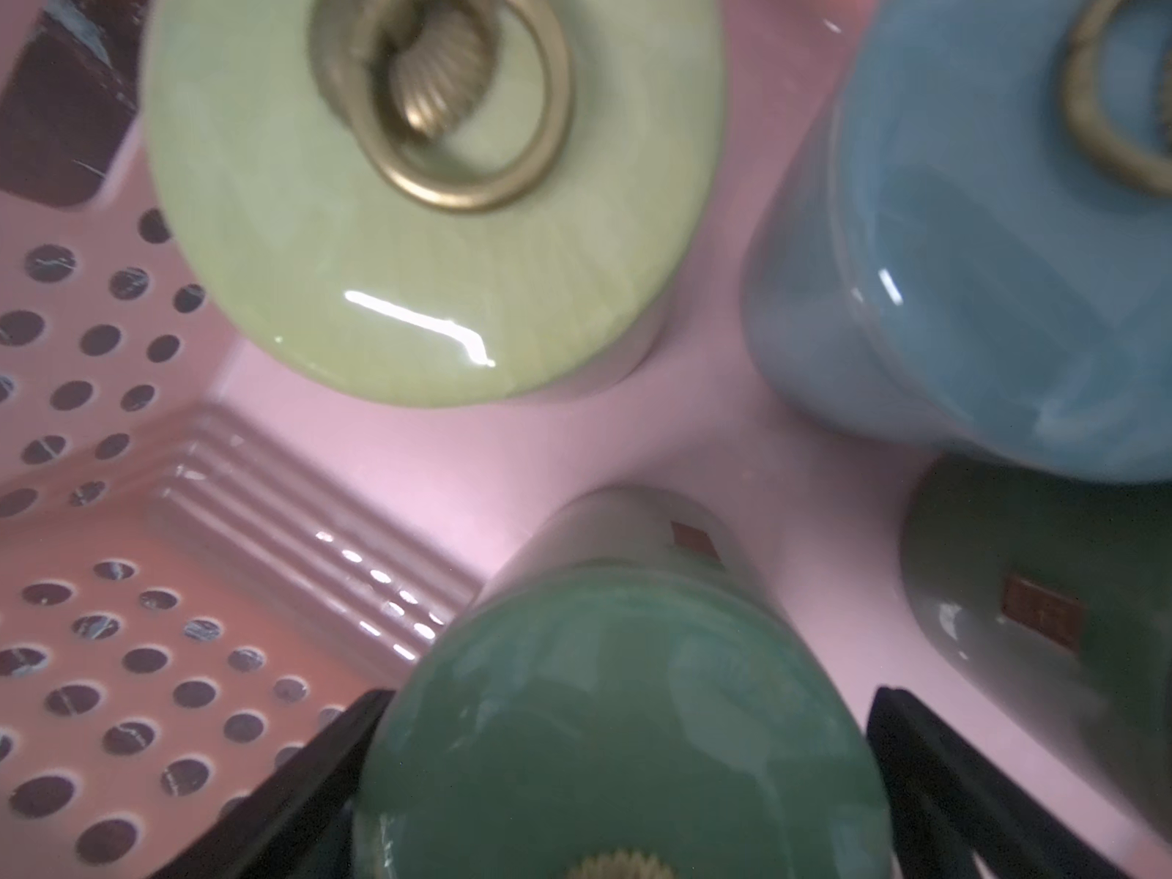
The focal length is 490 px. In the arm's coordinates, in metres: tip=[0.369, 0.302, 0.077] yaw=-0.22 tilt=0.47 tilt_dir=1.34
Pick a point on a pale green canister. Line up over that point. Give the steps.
Pale green canister: pixel (431, 305)
Spot straight below the gripper: (636, 714)
Gap right in the picture ~ -0.026 m
Gap up in the picture ~ 0.065 m
Picture right, in the arm's axes = (cos(yaw), sin(yaw)) = (cos(-0.22), sin(-0.22)) = (0.976, -0.218)
Picture up, in the arm's axes = (-sin(yaw), cos(yaw)) = (0.218, 0.976)
Move = gap right * picture right + gap up * picture up = -0.026 * (0.976, -0.218) + 0.065 * (0.218, 0.976) = (-0.011, 0.069) m
Target = tip + move = (0.369, 0.302) + (-0.011, 0.069) = (0.358, 0.371) m
Length of the move = sqrt((-0.011)**2 + 0.069**2) = 0.070 m
Lined up before moving (within 0.02 m)? 0.070 >= 0.02, so no
